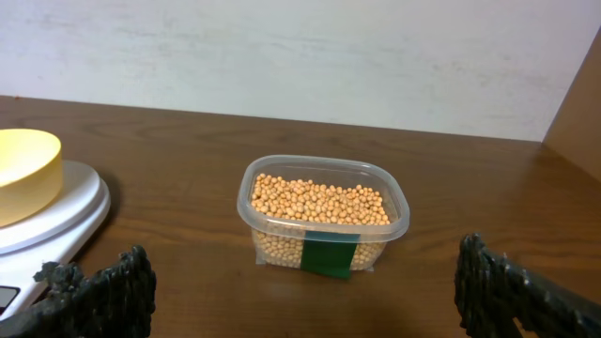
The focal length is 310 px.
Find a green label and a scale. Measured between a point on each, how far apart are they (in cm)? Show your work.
Green label: at (326, 259), depth ~ 28.1 cm
Scale: at (47, 238), depth ~ 26.6 cm
Gap across the image ~ 24.8 cm
Depth gap = 28.1 - 26.6 = 1.5 cm
Distance = sqrt(gap across the image**2 + depth gap**2) = sqrt(24.8**2 + 1.5**2) = 24.8 cm
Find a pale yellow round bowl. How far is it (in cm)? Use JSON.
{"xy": [30, 146], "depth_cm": 31.1}
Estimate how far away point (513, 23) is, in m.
0.533
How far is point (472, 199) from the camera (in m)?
0.435
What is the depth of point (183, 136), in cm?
51.6
